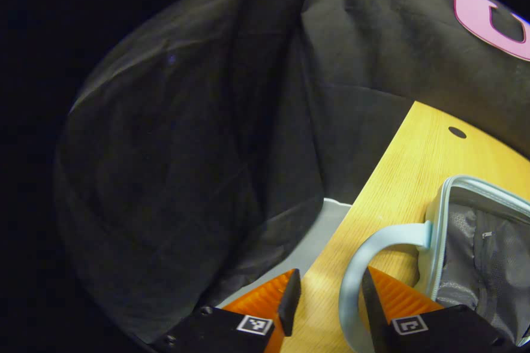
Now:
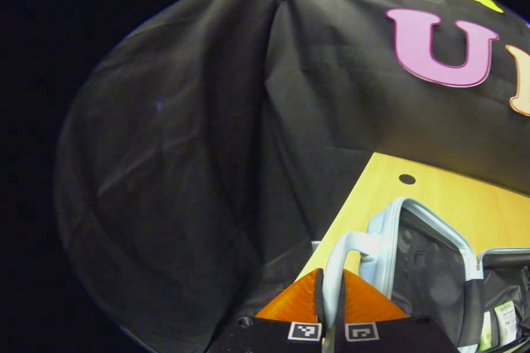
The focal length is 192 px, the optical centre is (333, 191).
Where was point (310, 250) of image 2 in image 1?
[320, 209]
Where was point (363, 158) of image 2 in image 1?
[402, 105]
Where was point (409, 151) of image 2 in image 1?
[455, 107]
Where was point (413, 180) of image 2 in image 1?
[463, 135]
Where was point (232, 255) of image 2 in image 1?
[229, 204]
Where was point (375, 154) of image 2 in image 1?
[416, 103]
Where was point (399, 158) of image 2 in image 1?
[443, 112]
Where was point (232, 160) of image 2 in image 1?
[250, 79]
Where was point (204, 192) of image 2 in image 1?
[206, 111]
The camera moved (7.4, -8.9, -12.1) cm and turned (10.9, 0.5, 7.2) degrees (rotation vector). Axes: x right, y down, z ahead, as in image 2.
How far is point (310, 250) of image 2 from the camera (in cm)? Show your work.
Match in image 1: (320, 209)
Lens distortion: too large to triangulate
Estimated depth ≈ 100.2 cm
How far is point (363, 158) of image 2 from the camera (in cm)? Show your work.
Match in image 1: (402, 105)
Lens distortion: too large to triangulate
Estimated depth ≈ 72.5 cm
